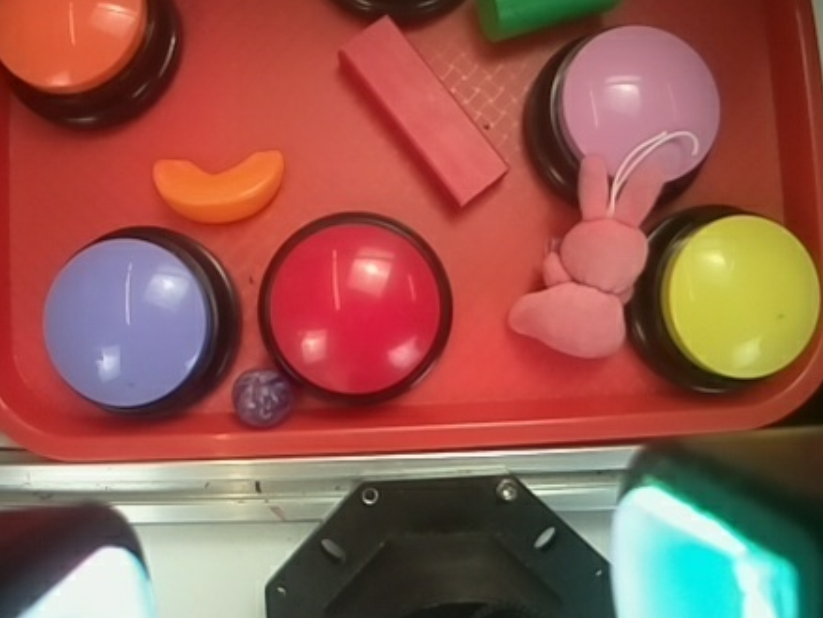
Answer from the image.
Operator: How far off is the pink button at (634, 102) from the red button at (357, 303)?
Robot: Roughly 0.14 m
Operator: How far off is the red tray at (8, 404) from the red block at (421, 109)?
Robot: Roughly 0.23 m
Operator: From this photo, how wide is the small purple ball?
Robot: Roughly 0.03 m
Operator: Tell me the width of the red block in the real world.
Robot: Roughly 0.03 m
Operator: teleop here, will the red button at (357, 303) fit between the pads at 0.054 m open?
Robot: No
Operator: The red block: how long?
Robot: Roughly 0.09 m
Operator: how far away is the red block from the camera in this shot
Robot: Roughly 0.28 m
